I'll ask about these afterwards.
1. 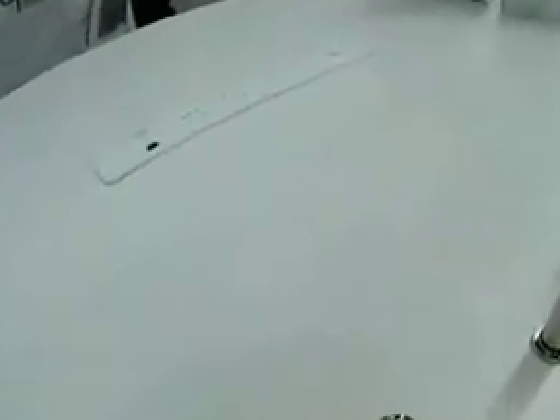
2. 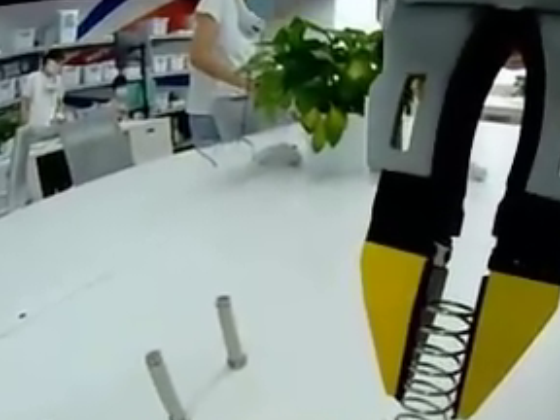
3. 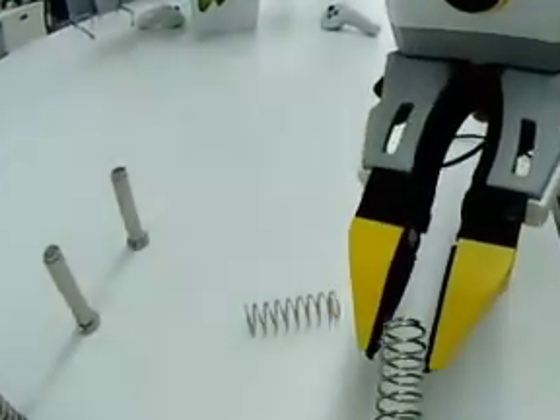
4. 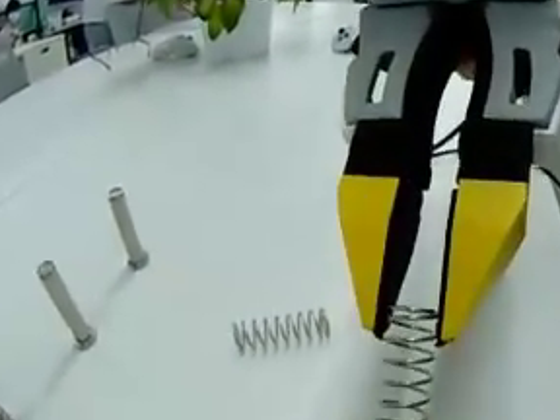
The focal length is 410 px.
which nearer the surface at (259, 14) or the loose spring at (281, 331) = The loose spring at (281, 331)
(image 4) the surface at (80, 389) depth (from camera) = 0.20 meters
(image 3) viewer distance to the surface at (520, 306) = 0.22 meters
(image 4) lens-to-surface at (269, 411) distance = 0.18 meters
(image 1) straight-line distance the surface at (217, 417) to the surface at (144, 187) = 0.17 meters
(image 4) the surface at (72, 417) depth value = 0.19 meters
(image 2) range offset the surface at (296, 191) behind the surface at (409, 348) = 0.65 meters
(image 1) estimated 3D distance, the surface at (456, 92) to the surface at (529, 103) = 0.06 meters
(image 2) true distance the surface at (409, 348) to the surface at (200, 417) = 0.20 meters
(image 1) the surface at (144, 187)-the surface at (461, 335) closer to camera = The surface at (461, 335)
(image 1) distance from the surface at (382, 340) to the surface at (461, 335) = 0.03 meters
